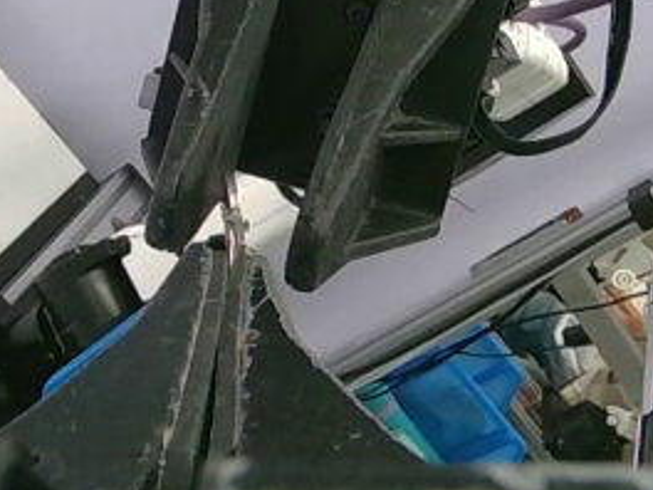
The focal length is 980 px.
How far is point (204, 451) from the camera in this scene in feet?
0.26

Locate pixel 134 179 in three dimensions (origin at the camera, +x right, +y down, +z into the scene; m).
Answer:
(-0.191, -0.066, 0.955)

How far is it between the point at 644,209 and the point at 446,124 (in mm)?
675

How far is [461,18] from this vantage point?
0.20 meters

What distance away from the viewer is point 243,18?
0.613 feet

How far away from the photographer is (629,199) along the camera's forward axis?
861 mm

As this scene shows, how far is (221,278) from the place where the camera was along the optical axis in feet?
0.42

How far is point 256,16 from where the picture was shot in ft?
0.62

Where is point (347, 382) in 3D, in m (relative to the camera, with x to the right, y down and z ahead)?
(0.020, 0.136, 0.997)

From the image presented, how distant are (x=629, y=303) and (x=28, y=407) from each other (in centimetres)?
56.2

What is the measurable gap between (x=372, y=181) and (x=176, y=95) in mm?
55

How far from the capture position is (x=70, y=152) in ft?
3.00

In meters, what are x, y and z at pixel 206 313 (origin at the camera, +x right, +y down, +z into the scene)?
(-0.014, 0.008, 0.115)

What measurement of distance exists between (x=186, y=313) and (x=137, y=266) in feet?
1.78

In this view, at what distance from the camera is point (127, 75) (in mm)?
914

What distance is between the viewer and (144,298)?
64.8cm

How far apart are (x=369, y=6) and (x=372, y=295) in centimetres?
77.1
